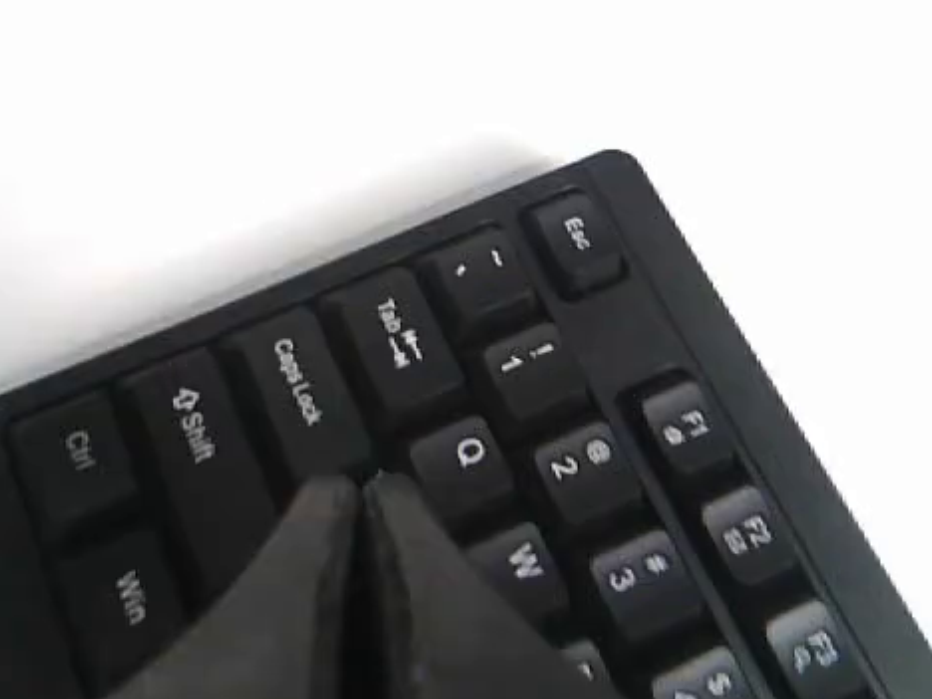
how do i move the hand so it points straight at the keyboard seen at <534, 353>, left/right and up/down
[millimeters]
32 millimetres right; 10 millimetres up.

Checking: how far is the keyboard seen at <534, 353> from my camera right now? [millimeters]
168 millimetres.

